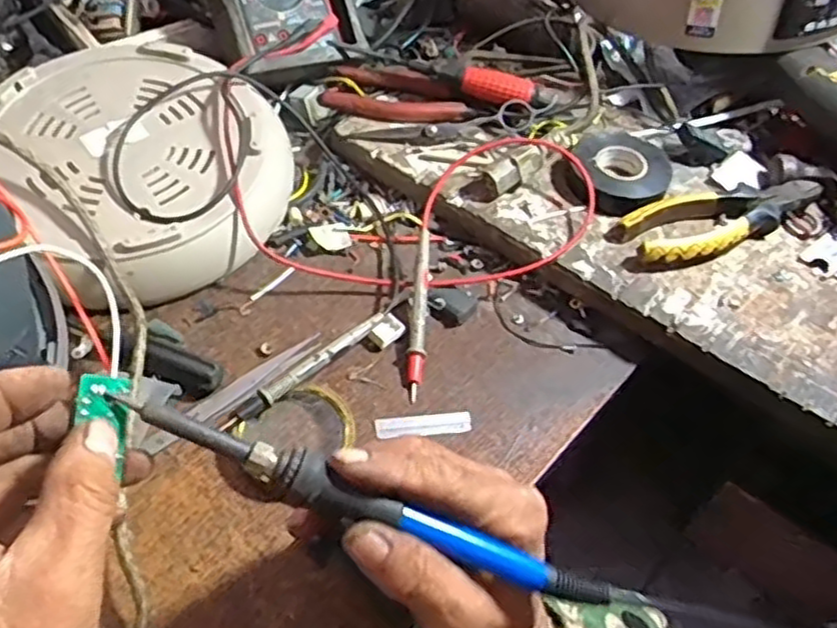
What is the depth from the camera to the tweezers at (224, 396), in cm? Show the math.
Edge pixels: (140, 448), (318, 341)
True size across the view ≈ 12.6 cm
Size in the image = √((318 - 140)² + (448 - 341)²) = 208 px
Focal length ≈ 720 px
Distance = focal length × true size / size in the image = 720 × 12.6 / 208 = 43.6 cm
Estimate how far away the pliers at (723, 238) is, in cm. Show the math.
Edge pixels: (605, 235), (823, 191)
True size across the view ≈ 16.1 cm
Size in the image = √((823 - 605)² + (235 - 191)²) = 222 px
Distance = focal length × true size / size in the image = 720 × 16.1 / 222 = 52.2 cm
